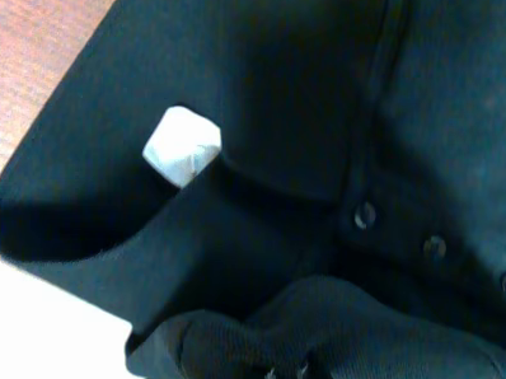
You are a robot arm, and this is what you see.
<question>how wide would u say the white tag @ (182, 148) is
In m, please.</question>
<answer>I'd estimate 0.025m.</answer>
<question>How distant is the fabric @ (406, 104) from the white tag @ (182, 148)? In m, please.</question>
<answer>It comes to 0.098m.</answer>
